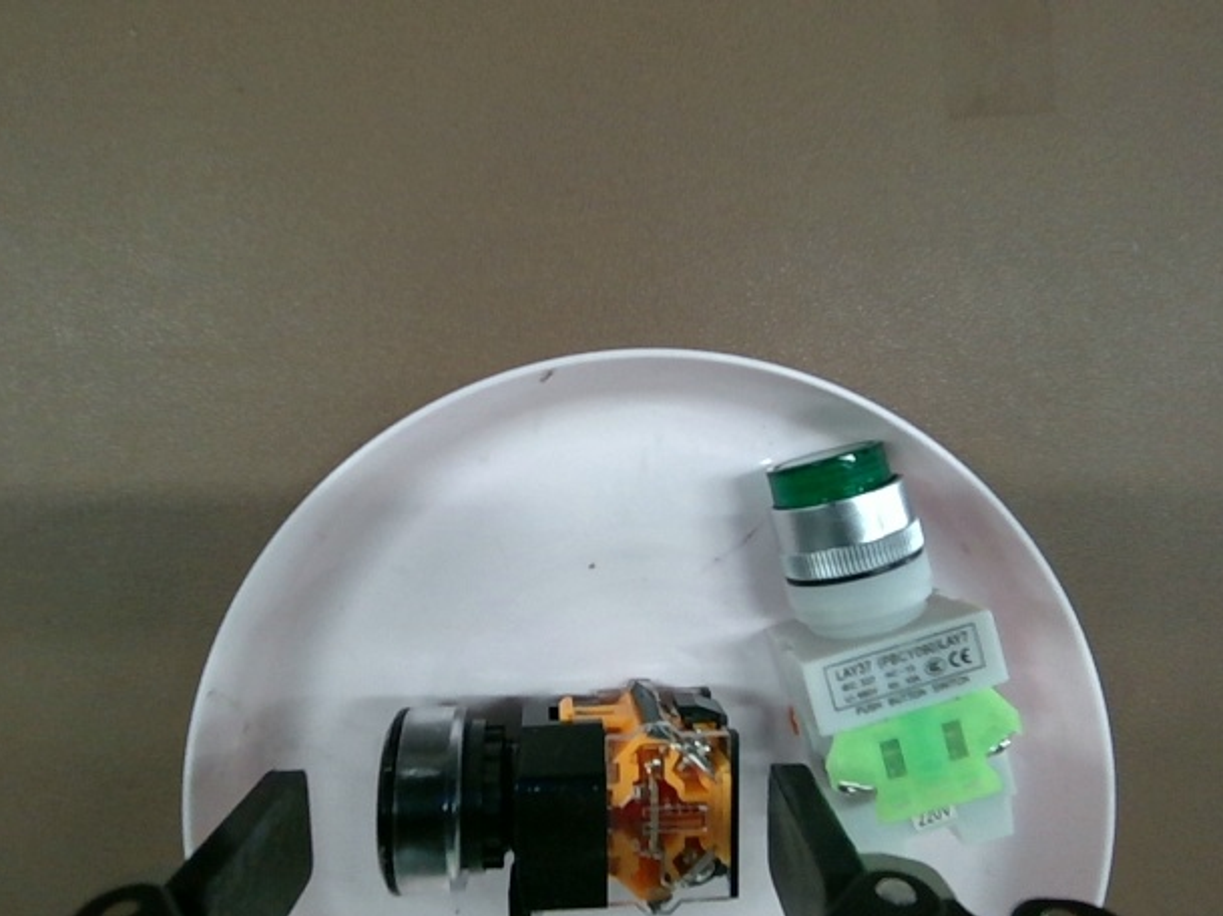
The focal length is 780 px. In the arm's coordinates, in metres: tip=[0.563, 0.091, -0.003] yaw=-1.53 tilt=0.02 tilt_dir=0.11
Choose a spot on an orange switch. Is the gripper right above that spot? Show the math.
Orange switch: at (587, 814)
Spot straight below the gripper: (544, 785)
Gap right in the picture ≈ 0.009 m
Gap up in the picture ≈ 0.004 m
Picture right, in the arm's axes = (cos(yaw), sin(yaw)) = (cos(-1.53), sin(-1.53)) = (0.041, -0.999)
Picture up, in the arm's axes = (-sin(yaw), cos(yaw)) = (0.999, 0.041)
Move = gap right * picture right + gap up * picture up = 0.009 * (0.041, -0.999) + 0.004 * (0.999, 0.041) = (0.004, -0.009) m
Target = tip + move = (0.563, 0.091) + (0.004, -0.009) = (0.567, 0.082) m
Length of the move = sqrt(0.004^2 + (-0.009)^2) = 0.010 m
Lined up (within 0.02 m)? 0.010 < 0.02, so yes
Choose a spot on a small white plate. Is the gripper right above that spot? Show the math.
Small white plate: at (545, 501)
Spot straight below the gripper: (544, 785)
Gap right in the picture ≈ 0.001 m
Gap up in the picture ≈ 0.060 m
Picture right, in the arm's axes = (cos(yaw), sin(yaw)) = (cos(-1.53), sin(-1.53)) = (0.041, -0.999)
Picture up, in the arm's axes = (-sin(yaw), cos(yaw)) = (0.999, 0.041)
Move = gap right * picture right + gap up * picture up = 0.001 * (0.041, -0.999) + 0.060 * (0.999, 0.041) = (0.060, 0.001) m
Target = tip + move = (0.563, 0.091) + (0.060, 0.001) = (0.623, 0.092) m
Length of the move = sqrt(0.060^2 + 0.001^2) = 0.060 m
Lined up (within 0.02 m)? 0.060 >= 0.02, so no
